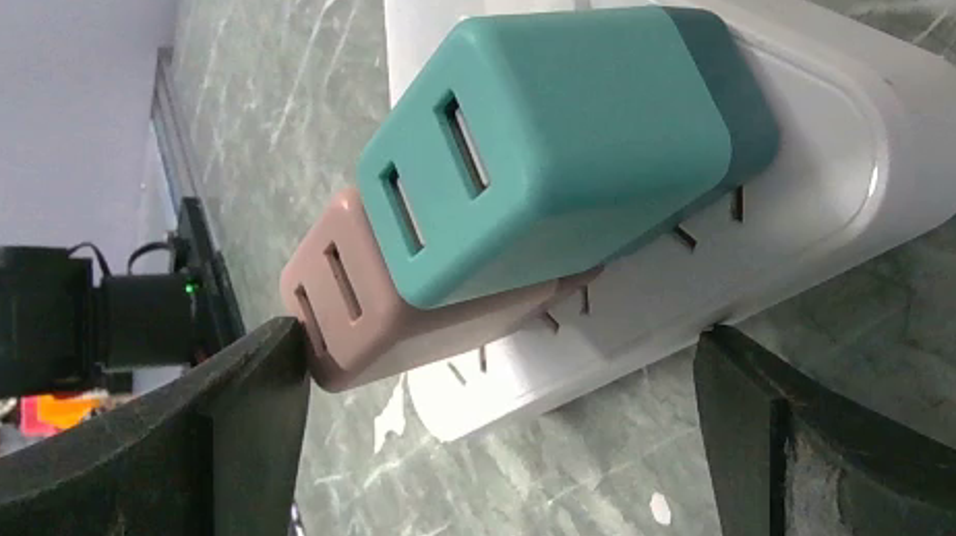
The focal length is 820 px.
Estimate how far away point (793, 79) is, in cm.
10.6
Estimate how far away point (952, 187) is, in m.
0.112
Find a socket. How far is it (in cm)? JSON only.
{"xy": [886, 137], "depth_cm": 9.9}
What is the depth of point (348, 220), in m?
0.125
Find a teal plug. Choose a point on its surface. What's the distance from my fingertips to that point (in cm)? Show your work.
Where the fingertips would meet: pixel (528, 332), depth ≈ 14.9 cm
Teal plug: pixel (551, 137), depth ≈ 9.0 cm
Ahead = object depth - fingertip depth = 9.0 - 14.9 = -5.9 cm
Right of the fingertips ≈ 0.4 cm
Down from the fingertips ≈ -2.8 cm
Straight-line distance = √(ahead² + right² + down²) = √((-5.9)² + 0.4² + (-2.8)²) = 6.5 cm
